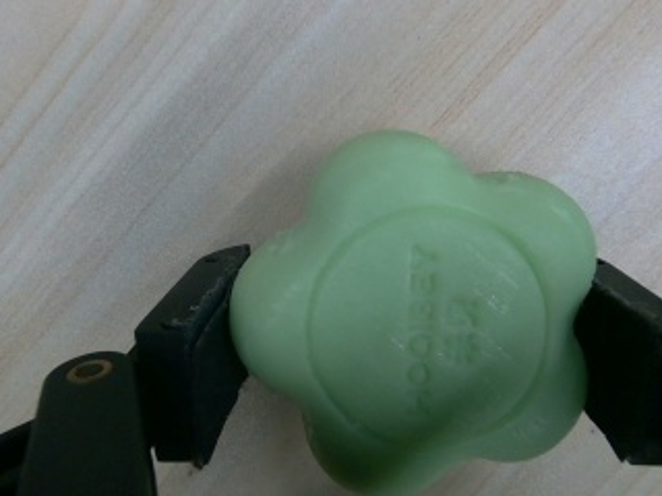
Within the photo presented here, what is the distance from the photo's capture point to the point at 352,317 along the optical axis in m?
0.068

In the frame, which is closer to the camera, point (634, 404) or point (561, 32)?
point (634, 404)

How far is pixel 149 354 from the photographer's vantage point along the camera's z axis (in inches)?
2.66

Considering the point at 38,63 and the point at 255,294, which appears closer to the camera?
the point at 255,294

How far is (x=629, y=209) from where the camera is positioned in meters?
0.102

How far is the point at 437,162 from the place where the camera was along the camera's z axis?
0.068 meters

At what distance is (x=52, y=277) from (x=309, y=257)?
0.073 meters

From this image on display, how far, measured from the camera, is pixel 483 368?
6.9 cm

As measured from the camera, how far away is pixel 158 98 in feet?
0.340

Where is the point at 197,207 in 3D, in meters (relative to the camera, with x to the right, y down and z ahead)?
(-0.031, -0.009, 0.106)

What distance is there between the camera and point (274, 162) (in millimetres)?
104

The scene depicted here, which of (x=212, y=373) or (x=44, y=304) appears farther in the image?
(x=44, y=304)

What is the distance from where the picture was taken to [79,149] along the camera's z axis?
0.345ft

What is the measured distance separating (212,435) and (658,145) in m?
0.114

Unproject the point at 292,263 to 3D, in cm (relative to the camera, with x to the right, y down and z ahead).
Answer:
(-0.6, 0.2, 6.9)

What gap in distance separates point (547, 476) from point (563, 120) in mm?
87

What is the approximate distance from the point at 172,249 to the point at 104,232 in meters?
0.016
